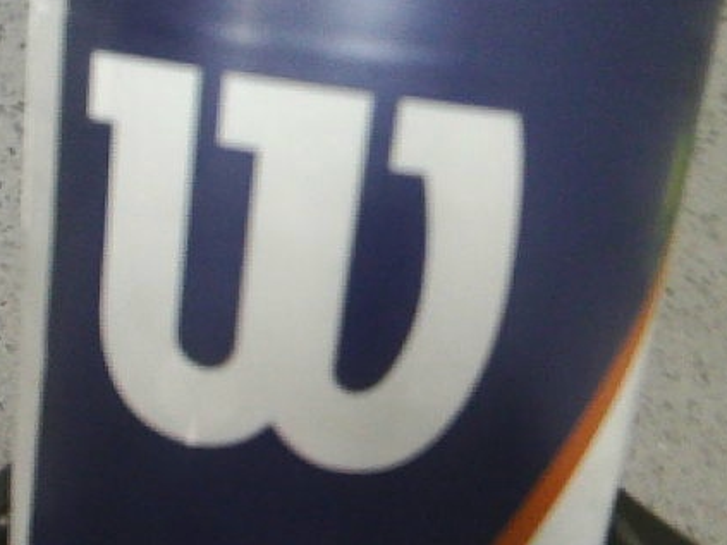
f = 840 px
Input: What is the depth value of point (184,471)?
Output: It's about 7.1cm away.
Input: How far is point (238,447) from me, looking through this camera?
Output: That's 7.0cm.
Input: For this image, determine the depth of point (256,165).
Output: The camera is 6.5cm from point (256,165).
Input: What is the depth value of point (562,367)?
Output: The camera is 7.3cm from point (562,367).
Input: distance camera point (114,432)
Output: Depth: 7.2cm.
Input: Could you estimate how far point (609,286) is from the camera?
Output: 7.4cm, roughly.
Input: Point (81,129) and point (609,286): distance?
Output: About 4.6cm apart.
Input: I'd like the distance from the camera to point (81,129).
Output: 6.9cm, roughly.
